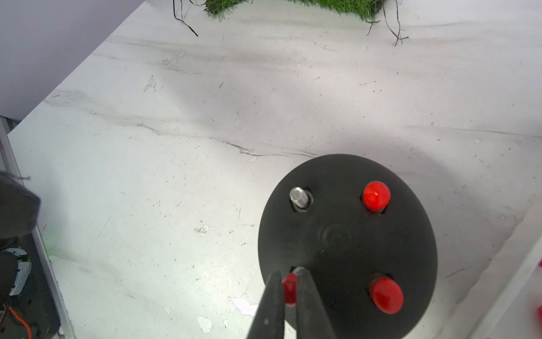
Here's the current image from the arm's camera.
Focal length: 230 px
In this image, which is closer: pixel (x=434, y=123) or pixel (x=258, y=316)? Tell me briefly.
Pixel (x=258, y=316) sits closer.

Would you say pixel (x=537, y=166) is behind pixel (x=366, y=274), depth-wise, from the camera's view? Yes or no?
Yes

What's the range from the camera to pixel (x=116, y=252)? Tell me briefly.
It's 11.7 inches away.

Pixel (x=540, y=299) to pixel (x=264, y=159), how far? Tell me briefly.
Estimated: 10.2 inches.

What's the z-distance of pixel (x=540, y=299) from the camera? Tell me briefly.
6.5 inches.

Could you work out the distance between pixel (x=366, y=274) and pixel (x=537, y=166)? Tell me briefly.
My estimate is 8.4 inches.

